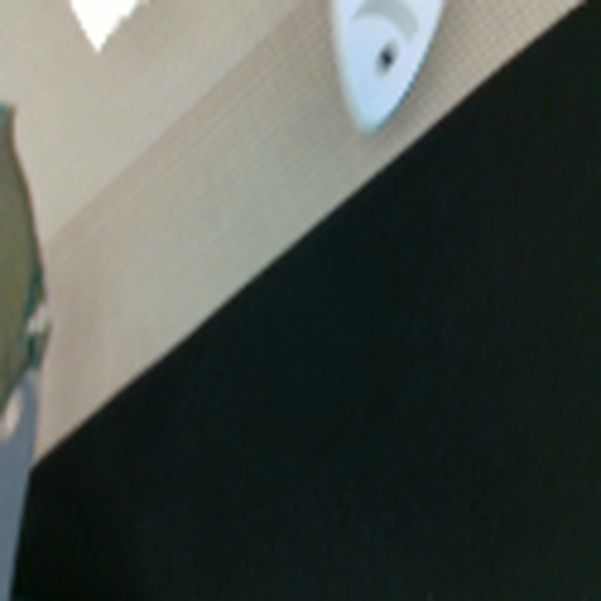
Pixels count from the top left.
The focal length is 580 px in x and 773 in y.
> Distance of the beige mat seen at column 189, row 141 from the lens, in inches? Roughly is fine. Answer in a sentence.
The estimated depth of the beige mat seen at column 189, row 141 from the camera is 7 inches.
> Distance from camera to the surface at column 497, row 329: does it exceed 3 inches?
yep
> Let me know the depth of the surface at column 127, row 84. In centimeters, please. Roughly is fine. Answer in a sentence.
The surface at column 127, row 84 has a depth from the camera of 17 centimeters.
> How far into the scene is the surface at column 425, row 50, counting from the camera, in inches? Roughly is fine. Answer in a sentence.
From the lens, the surface at column 425, row 50 is about 6 inches away.
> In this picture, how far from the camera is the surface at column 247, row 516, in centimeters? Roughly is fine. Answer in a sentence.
In this image, the depth of the surface at column 247, row 516 is roughly 22 centimeters.
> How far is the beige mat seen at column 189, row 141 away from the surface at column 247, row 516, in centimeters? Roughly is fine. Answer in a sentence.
As the crow flies, the beige mat seen at column 189, row 141 to the surface at column 247, row 516 is 11 centimeters.
